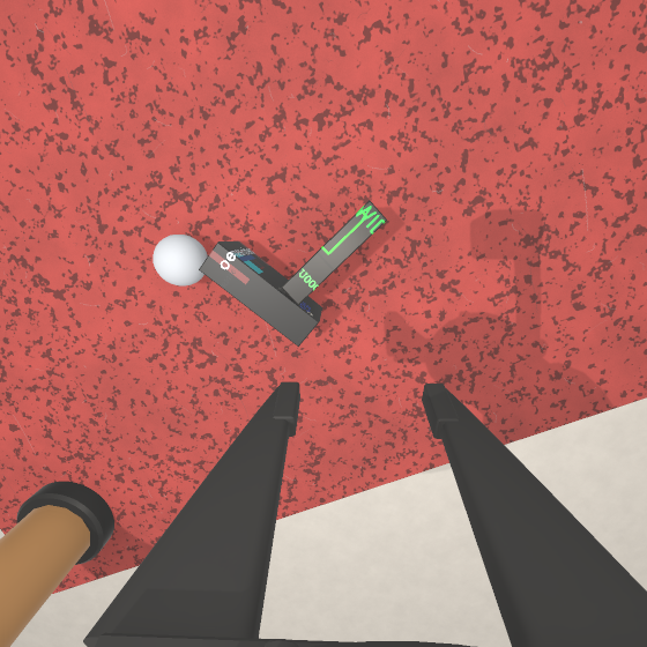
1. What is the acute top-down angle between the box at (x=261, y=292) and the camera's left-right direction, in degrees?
39°
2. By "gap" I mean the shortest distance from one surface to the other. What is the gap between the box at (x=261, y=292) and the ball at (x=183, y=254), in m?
0.007 m
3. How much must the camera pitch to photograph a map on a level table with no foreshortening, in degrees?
15°
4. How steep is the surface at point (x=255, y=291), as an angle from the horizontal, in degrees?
0°
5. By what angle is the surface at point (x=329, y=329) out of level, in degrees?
0°
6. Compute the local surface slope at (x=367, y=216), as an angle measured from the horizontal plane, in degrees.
0°
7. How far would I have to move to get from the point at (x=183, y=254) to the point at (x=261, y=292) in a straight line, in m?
0.067 m
